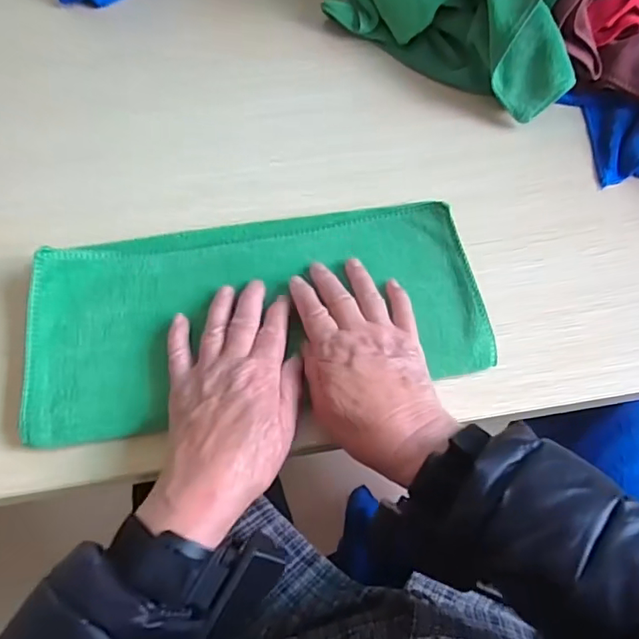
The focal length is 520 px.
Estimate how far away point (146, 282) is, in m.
0.389
